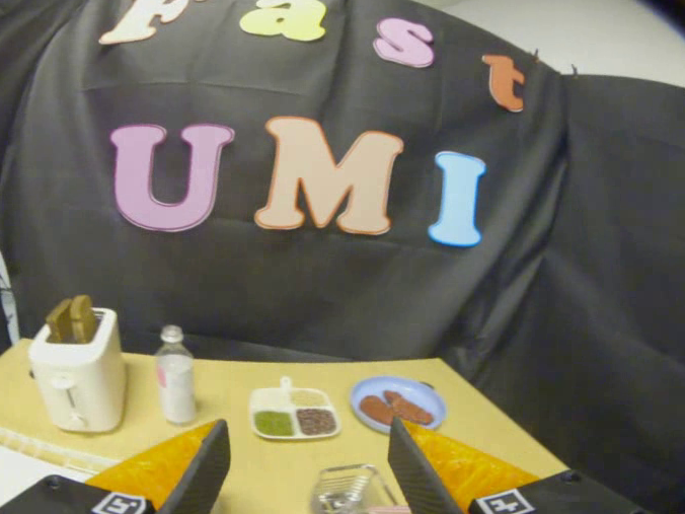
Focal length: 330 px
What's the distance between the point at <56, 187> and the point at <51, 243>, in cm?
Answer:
18.0 centimeters
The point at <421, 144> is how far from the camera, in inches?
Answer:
34.9 inches
